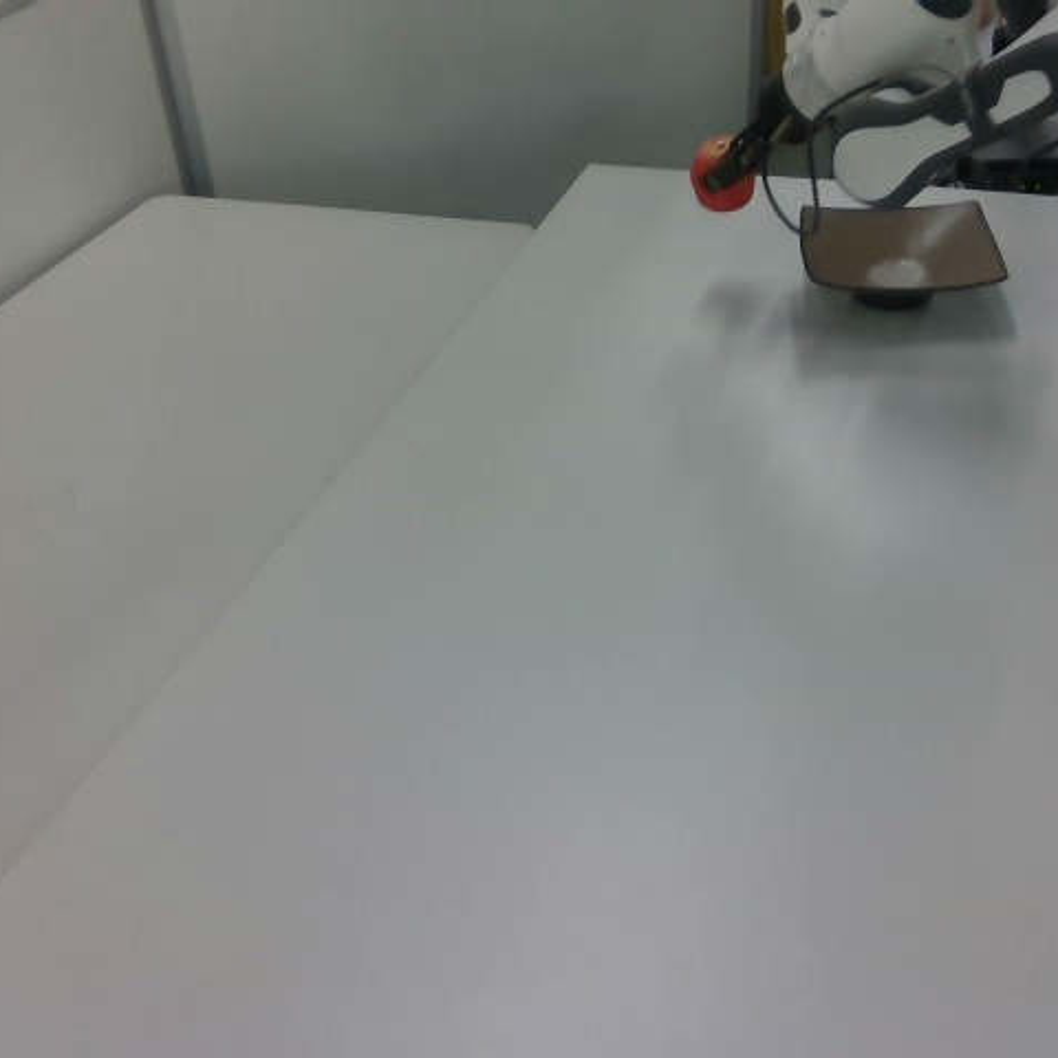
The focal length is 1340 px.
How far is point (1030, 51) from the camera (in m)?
1.06
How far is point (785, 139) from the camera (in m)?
1.37
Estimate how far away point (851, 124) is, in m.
1.20
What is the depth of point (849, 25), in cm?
122.6
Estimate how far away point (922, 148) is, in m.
1.16
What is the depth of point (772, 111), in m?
1.35
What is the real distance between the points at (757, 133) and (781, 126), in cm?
3.5
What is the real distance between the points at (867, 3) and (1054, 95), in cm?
21.9
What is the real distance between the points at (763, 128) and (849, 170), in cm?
19.2
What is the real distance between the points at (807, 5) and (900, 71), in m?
0.14
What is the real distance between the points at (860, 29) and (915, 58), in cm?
5.6
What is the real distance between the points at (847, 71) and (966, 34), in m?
0.11
